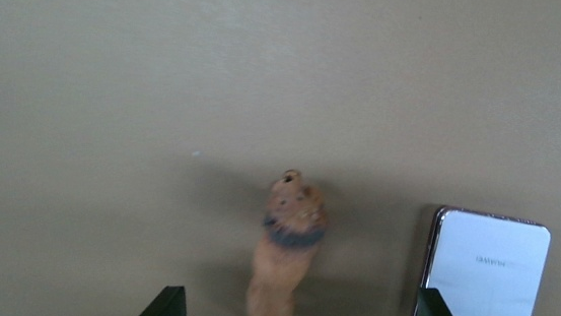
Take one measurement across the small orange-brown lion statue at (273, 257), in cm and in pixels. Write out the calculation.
Physical size ≈ 3.2 cm
Edges: (254, 252), (309, 267)
Size in pixels = √((309 − 254)² + (267 − 252)²) = 57 px
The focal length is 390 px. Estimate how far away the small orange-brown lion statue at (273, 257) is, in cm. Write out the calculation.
Distance from the camera = focal length × physical size / size in pixels = 390 × 3.2 / 57 = 21.9 cm
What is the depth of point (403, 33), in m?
0.250
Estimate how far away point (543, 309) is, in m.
0.275
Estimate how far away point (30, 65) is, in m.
0.237
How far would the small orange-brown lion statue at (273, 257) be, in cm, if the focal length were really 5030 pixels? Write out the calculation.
Distance from the camera = focal length × physical size / size in pixels = 5030 × 3.2 / 57 = 282.4 cm
